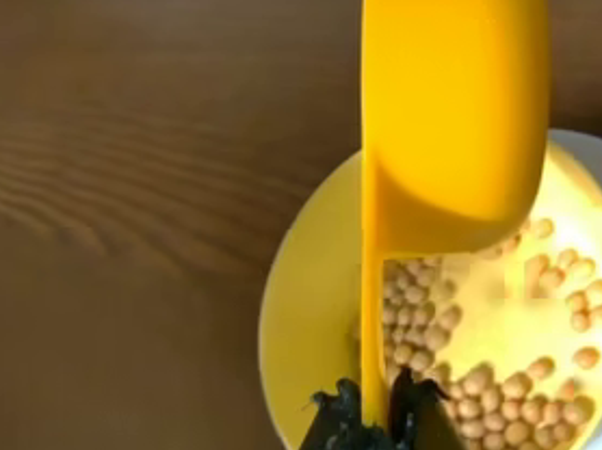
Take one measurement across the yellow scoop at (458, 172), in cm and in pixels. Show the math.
Actual size ≈ 2.8 cm
Edge pixels: (363, 171), (541, 173)
Apparent size = √((541 − 363)² + (173 − 171)²) = 178 px
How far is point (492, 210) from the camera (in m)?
0.104
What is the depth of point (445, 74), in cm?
10.1
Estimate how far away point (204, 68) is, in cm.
44.8
